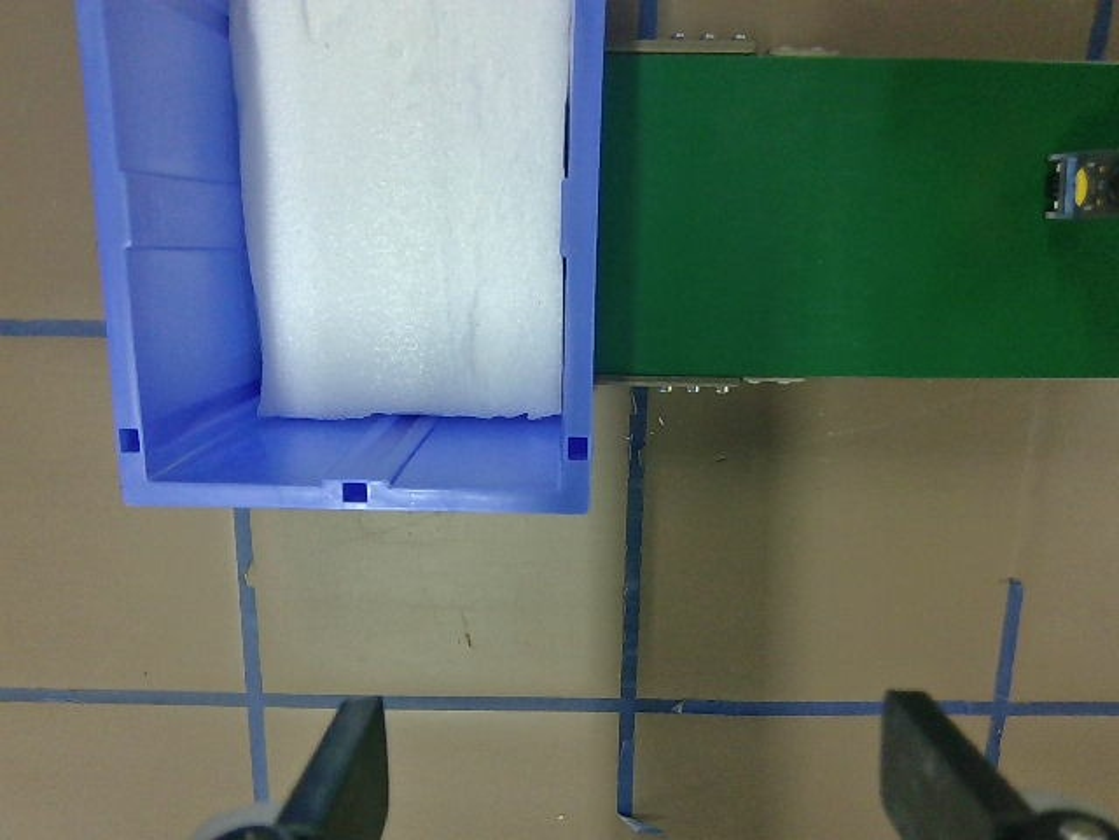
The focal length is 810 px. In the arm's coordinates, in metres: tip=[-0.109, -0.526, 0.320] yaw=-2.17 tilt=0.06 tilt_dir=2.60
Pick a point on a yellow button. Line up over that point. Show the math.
Yellow button: at (1079, 186)
Going straight down, the gripper lands at: (594, 481)
Gap right in the picture ≈ 0.228 m
Gap up in the picture ≈ 0.123 m
Picture right, in the arm's axes = (cos(yaw), sin(yaw)) = (cos(-2.17), sin(-2.17)) = (-0.564, -0.826)
Picture up, in the arm's axes = (-sin(yaw), cos(yaw)) = (0.826, -0.564)
Move = gap right × picture right + gap up × picture up = 0.228 × (-0.564, -0.826) + 0.123 × (0.826, -0.564) = (-0.027, -0.258) m
Goal = tip + move = (-0.109, -0.526) + (-0.027, -0.258) = (-0.136, -0.784) m
Length of the move = √((-0.027)² + (-0.258)²) = 0.259 m
Lined up to begin with (within 0.02 m)? 0.259 ≥ 0.02, so no
